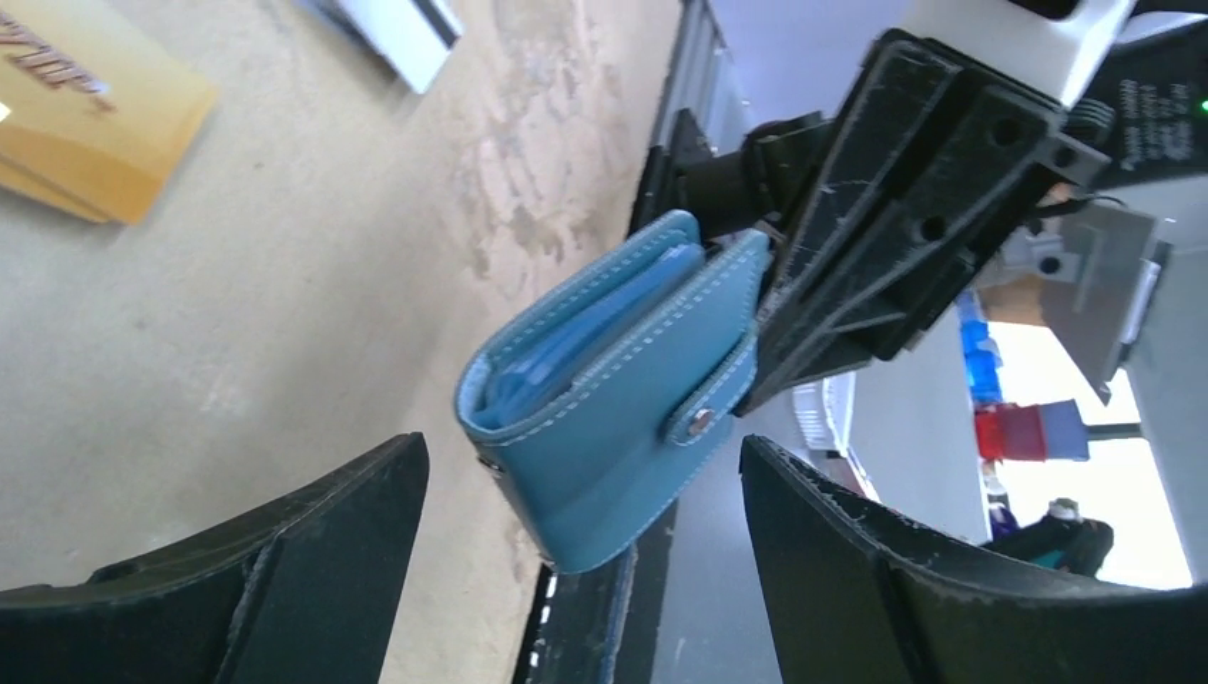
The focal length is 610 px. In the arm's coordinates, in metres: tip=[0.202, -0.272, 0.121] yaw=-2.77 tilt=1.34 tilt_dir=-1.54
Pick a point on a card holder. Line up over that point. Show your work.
Card holder: at (597, 448)
Spot straight below the gripper: (580, 447)
Gap right in the image ≈ -0.006 m (measured in the arm's xy plane; from this camera angle, the point appears right of the landing spot)
Gap up in the image ≈ -0.001 m
Image right, in the arm's axes = (cos(yaw), sin(yaw)) = (cos(-2.77), sin(-2.77)) = (-0.932, -0.363)
Image up, in the arm's axes = (-sin(yaw), cos(yaw)) = (0.363, -0.932)
Move = gap right × image right + gap up × image up = -0.006 × (-0.932, -0.363) + (-0.001) × (0.363, -0.932) = (0.005, 0.003) m
Target = tip + move = (0.202, -0.272) + (0.005, 0.003) = (0.207, -0.269) m
Distance to move = √(0.005² + 0.003²) = 0.006 m
Lined up already (within 0.02 m)? 0.006 < 0.02, so yes
